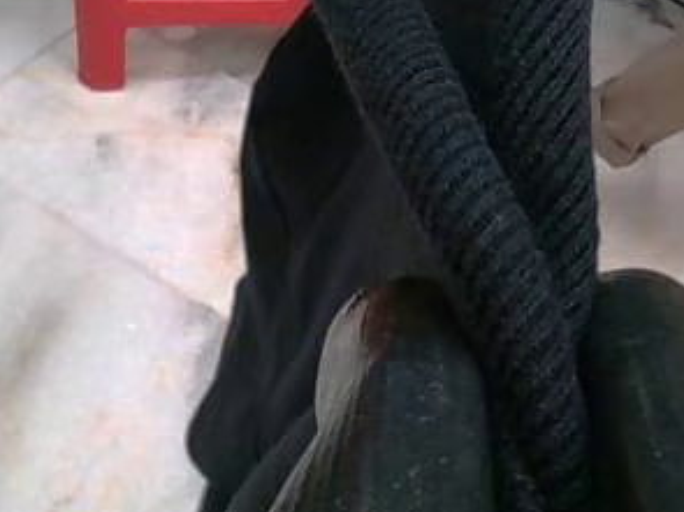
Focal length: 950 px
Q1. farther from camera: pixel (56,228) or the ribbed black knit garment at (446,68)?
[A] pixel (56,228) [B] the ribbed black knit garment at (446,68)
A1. A

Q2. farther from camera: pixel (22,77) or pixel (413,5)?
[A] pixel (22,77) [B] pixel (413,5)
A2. A

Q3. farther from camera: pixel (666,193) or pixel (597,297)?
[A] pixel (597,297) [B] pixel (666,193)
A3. B

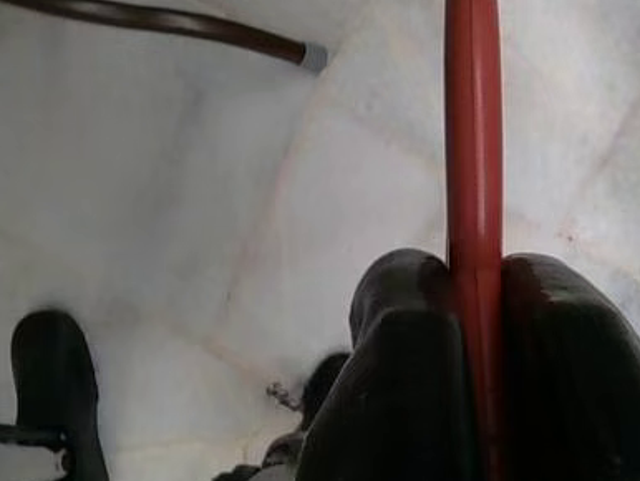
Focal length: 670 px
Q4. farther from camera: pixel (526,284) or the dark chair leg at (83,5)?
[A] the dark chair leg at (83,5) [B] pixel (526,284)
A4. A

